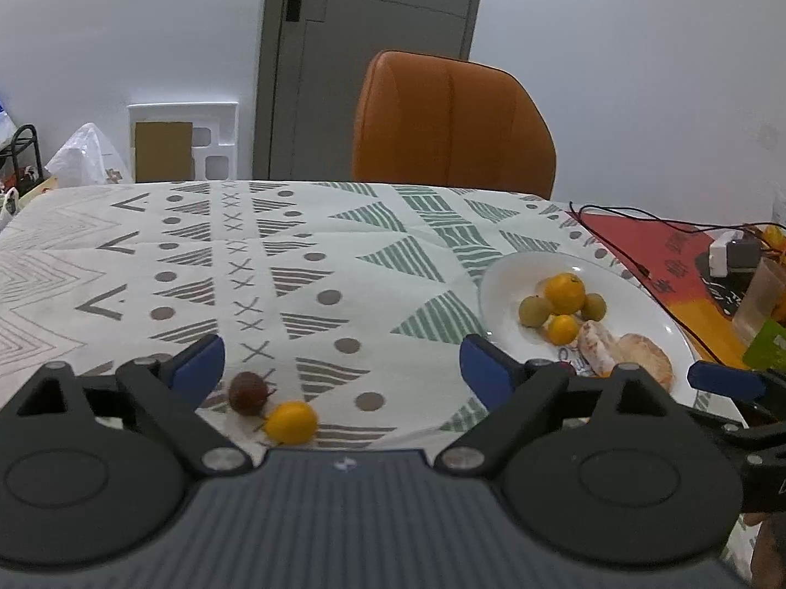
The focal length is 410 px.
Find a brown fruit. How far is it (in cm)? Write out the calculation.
Position in the image: (246, 395)
Edge pixels: (228, 386), (266, 401)
Span in pixels = √((266 - 228)² + (401 - 386)²) = 41 px
Actual span ≈ 2.2 cm
Depth = focal length × actual span / span in pixels = 410 × 2.2 / 41 = 22.0 cm
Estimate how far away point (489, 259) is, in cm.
38.7
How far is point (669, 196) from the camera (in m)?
0.743
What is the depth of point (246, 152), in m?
1.635
